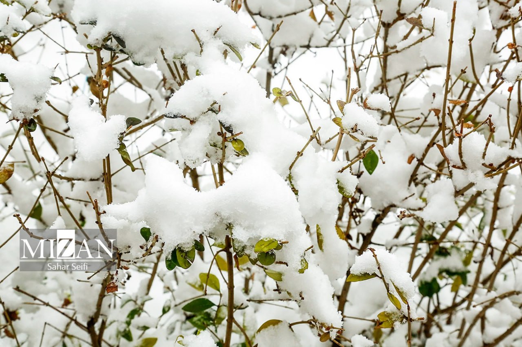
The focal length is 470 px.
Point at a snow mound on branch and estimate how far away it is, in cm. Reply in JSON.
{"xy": [94, 130], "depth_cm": 47.7}
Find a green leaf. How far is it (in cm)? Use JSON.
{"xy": [198, 305], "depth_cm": 61.7}
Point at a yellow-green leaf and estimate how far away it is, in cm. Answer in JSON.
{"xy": [359, 277], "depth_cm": 48.7}
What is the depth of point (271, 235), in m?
0.424
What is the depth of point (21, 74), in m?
0.500
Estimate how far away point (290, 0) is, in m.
0.809
